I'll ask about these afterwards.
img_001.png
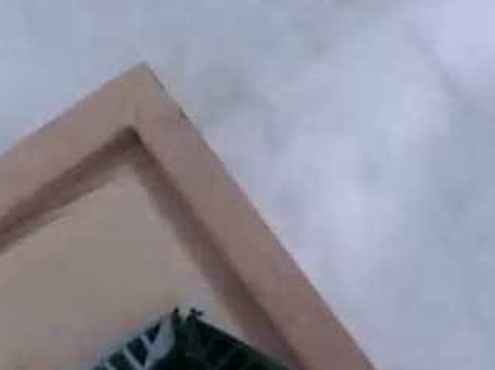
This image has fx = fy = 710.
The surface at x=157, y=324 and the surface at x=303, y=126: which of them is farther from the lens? The surface at x=303, y=126
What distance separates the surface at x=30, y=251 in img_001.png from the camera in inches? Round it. About 5 inches
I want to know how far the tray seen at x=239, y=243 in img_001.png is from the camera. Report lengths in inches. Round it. About 5 inches
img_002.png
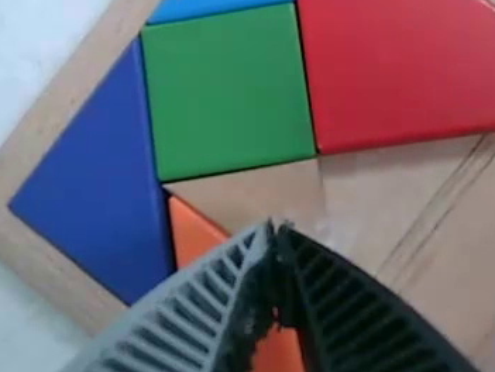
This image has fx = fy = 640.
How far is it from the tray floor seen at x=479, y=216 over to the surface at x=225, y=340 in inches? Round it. About 3 inches
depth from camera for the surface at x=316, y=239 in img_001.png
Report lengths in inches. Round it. About 5 inches
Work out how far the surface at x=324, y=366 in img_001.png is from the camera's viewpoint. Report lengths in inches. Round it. About 5 inches
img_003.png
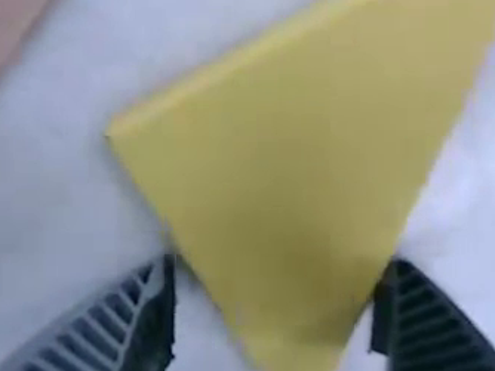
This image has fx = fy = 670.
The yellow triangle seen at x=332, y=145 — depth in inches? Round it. About 4 inches
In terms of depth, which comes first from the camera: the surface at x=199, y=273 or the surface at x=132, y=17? The surface at x=132, y=17
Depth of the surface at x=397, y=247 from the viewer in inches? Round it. About 5 inches
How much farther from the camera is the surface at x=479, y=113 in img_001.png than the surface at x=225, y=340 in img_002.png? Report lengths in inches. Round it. 2 inches
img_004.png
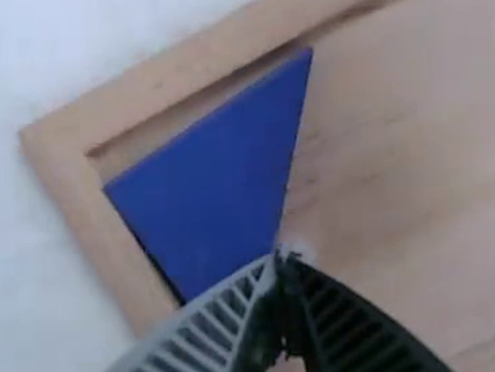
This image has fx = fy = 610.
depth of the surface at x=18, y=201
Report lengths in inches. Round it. About 5 inches
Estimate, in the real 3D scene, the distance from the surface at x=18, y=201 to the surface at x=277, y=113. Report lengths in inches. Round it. About 2 inches
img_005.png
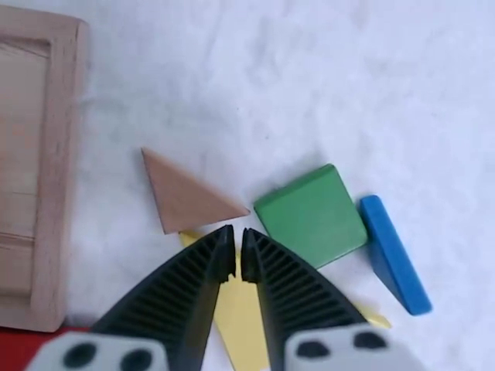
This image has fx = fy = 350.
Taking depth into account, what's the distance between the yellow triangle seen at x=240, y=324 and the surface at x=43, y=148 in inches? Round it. About 4 inches
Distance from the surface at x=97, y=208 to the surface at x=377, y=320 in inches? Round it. About 5 inches
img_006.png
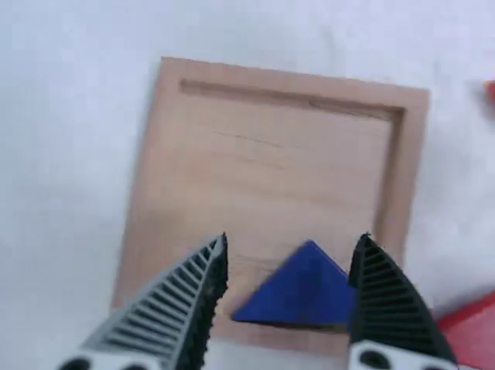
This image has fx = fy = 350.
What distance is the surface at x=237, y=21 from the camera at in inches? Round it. About 6 inches
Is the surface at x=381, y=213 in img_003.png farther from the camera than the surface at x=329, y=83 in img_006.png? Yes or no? No
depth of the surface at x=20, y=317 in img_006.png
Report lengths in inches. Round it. About 6 inches
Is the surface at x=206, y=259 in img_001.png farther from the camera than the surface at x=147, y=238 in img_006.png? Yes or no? No
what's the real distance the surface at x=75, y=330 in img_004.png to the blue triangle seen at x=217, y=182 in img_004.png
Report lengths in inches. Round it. About 2 inches
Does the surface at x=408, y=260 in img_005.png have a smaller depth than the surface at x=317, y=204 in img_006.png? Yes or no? Yes
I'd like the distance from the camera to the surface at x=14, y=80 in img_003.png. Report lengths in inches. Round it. About 4 inches
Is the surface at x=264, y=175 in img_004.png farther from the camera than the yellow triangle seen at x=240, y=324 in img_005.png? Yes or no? No
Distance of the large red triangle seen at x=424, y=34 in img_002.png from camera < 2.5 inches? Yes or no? No
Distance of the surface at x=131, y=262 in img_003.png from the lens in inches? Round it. About 5 inches
